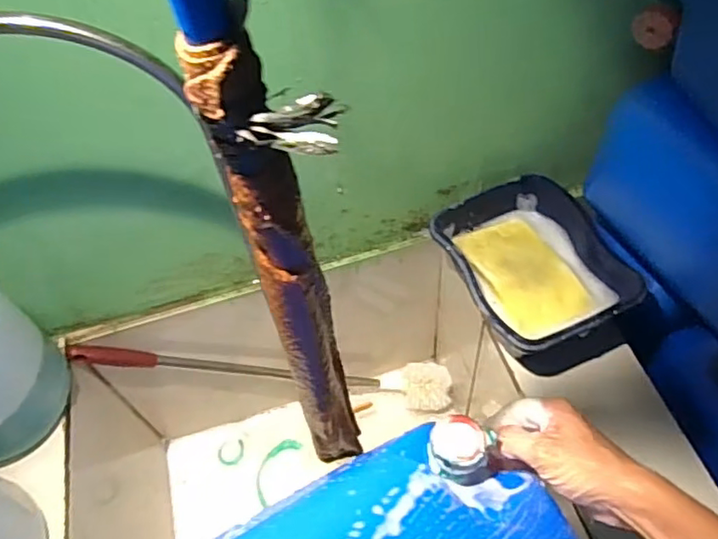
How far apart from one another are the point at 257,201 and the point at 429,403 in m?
0.756

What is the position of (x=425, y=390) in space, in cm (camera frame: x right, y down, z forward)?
(11.0, 20.0, 97.9)

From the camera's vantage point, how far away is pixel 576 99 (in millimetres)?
677

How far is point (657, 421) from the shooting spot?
0.728 metres

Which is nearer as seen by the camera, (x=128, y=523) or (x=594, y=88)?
(x=594, y=88)

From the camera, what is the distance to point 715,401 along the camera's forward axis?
0.599 meters

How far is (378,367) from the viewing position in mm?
1009

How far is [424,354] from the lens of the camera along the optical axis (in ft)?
3.404

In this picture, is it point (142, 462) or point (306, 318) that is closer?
point (306, 318)

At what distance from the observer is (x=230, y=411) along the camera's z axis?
3.367 feet

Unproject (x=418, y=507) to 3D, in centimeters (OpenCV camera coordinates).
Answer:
(3.4, 13.8, 34.3)

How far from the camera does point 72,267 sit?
0.681 metres

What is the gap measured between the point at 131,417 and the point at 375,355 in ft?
1.324

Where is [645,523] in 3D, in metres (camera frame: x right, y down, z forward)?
(0.190, 0.168, 0.393)

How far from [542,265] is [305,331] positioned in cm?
37.2

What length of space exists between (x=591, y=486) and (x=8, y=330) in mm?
528

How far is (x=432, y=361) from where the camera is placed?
40.36 inches

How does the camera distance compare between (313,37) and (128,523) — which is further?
(128,523)

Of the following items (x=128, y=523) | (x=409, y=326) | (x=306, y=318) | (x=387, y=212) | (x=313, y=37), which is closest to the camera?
(x=306, y=318)

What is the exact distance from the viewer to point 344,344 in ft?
3.381

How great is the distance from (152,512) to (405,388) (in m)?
0.456

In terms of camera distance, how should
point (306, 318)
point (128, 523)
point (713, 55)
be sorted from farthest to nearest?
point (128, 523) > point (713, 55) > point (306, 318)

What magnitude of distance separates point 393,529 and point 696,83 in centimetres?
42.2
